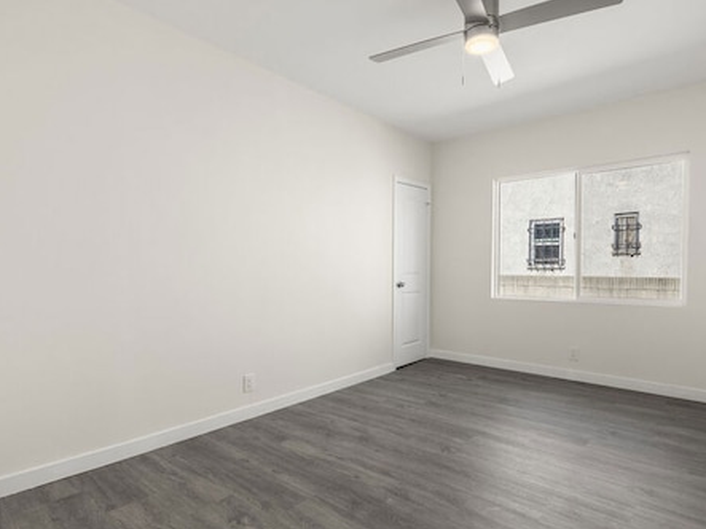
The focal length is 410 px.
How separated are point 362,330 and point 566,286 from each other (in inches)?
89.6

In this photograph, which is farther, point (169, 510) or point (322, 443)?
point (322, 443)

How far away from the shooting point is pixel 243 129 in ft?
10.8

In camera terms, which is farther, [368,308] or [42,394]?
[368,308]

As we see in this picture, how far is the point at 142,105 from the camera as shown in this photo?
278cm

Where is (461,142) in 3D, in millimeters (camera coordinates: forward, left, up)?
(4998, -1372, 1511)

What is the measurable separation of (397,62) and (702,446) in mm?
3485

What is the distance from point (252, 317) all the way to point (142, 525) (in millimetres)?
1623

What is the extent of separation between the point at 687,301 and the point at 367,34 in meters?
3.50

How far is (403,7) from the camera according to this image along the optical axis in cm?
254

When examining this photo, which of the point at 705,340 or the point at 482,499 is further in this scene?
the point at 705,340

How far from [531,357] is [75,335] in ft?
13.4

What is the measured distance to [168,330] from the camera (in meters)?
2.87

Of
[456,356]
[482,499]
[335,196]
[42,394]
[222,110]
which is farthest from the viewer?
[456,356]

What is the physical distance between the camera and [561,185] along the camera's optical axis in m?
4.25

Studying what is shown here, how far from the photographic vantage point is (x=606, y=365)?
3805 mm

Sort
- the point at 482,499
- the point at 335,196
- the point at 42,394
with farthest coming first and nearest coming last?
the point at 335,196, the point at 42,394, the point at 482,499

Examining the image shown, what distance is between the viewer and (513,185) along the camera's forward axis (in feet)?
15.3

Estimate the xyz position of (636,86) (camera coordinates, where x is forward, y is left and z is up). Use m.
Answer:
(3.45, -2.54, 1.58)

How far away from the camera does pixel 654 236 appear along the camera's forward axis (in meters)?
3.63

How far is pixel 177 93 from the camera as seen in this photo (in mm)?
2944

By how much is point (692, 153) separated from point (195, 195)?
416 cm

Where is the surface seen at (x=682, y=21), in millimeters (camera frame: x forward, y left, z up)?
(2494, -2147, 1575)
